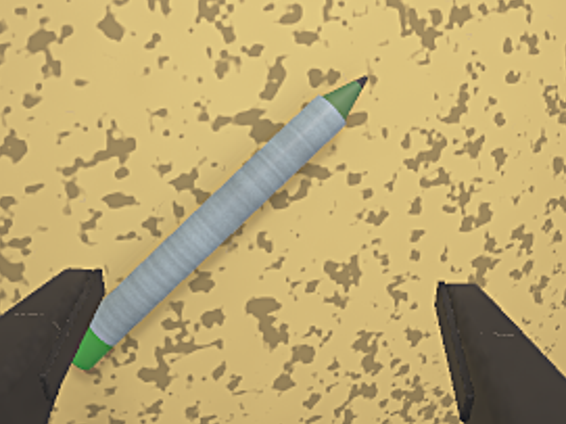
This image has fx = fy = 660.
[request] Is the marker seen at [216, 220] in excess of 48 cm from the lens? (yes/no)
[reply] no
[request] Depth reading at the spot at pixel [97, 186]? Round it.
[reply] 20 cm
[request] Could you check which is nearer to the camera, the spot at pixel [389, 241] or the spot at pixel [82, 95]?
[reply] the spot at pixel [82, 95]
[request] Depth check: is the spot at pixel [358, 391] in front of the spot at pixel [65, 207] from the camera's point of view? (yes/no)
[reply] no
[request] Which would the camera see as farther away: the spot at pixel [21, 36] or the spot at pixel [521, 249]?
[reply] the spot at pixel [521, 249]
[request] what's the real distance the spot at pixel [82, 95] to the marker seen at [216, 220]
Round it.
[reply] 6 cm
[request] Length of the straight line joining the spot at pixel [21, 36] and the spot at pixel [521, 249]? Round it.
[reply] 22 cm
